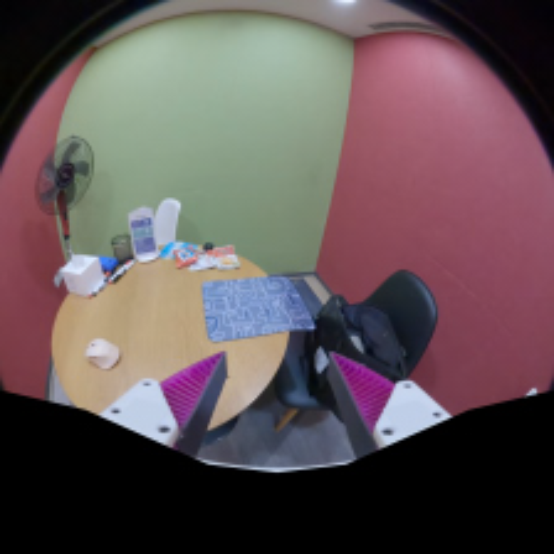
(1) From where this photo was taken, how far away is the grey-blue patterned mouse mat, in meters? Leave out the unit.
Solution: 0.619
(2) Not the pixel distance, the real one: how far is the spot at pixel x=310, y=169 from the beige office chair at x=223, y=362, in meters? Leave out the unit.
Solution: Beige office chair not visible.
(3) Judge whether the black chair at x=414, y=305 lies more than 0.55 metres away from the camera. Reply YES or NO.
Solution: YES.
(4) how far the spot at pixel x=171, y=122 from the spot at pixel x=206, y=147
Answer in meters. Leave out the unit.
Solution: 0.330
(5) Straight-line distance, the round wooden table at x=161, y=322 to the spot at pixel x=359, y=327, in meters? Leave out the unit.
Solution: 0.694
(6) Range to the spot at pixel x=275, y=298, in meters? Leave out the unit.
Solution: 0.660
